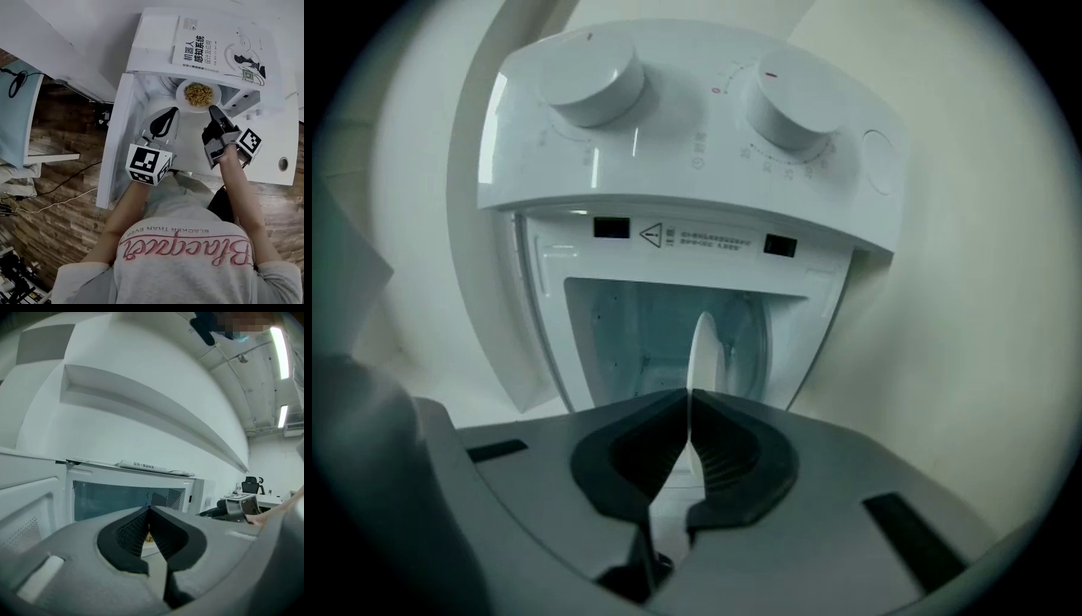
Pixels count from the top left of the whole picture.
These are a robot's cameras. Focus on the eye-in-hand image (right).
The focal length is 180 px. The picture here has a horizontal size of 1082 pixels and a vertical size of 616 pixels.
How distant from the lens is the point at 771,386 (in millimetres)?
172

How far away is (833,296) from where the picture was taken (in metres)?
0.125

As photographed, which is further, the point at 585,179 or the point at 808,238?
the point at 808,238

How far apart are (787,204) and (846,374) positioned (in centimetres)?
15.3

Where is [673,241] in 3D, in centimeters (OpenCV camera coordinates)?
(-1.4, -3.7, 10.2)

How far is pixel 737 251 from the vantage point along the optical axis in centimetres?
10.7

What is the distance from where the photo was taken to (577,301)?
125 mm

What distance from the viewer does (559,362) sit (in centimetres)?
13.2

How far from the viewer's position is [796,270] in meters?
0.115

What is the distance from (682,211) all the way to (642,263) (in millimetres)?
39

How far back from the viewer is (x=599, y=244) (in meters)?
0.098

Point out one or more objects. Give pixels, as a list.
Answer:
- plate (702, 350)

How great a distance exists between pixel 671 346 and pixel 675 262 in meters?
0.378

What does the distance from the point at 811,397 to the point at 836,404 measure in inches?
1.28

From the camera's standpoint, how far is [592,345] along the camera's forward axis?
156mm

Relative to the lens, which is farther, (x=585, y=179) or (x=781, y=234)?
(x=781, y=234)

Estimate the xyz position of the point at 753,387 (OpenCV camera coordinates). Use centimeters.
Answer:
(6.4, 9.6, 19.4)

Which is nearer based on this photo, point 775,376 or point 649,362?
point 775,376
